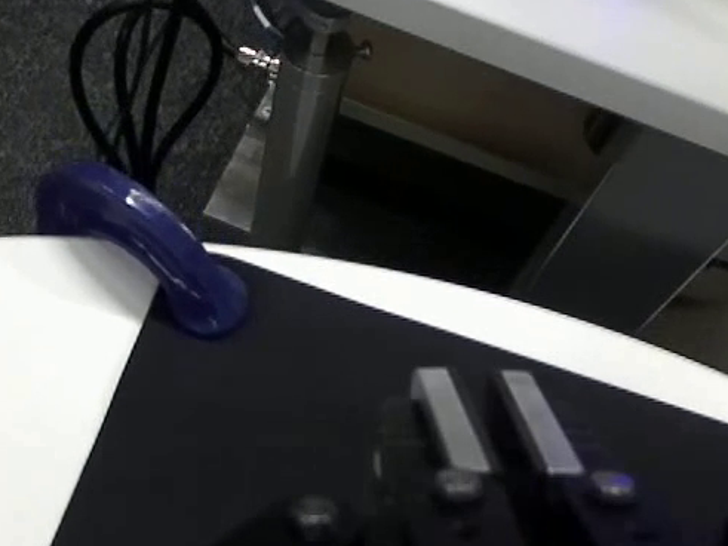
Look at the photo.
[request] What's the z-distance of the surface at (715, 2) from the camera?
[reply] About 48.7cm.
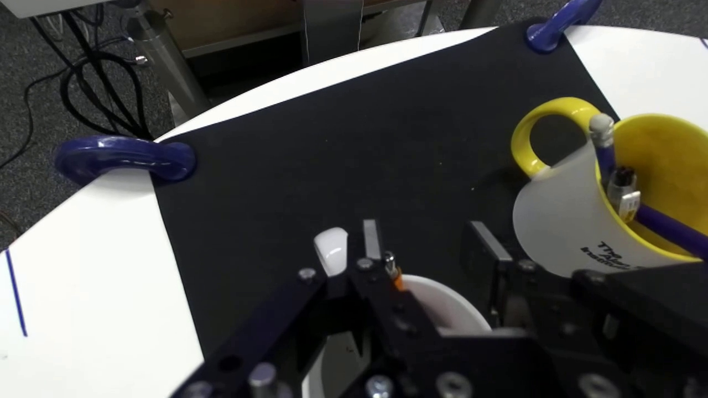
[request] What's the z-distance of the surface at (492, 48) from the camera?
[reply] About 33.3cm.
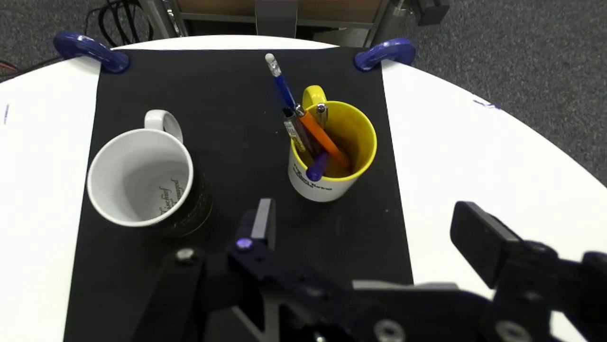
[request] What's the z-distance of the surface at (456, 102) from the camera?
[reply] About 44.1cm.
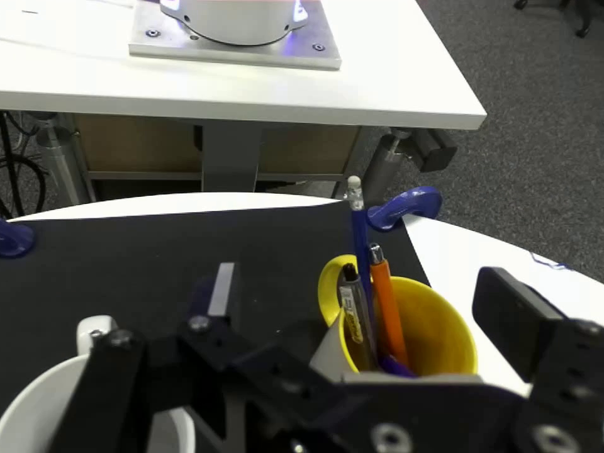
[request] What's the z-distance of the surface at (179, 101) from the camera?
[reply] About 45.3cm.
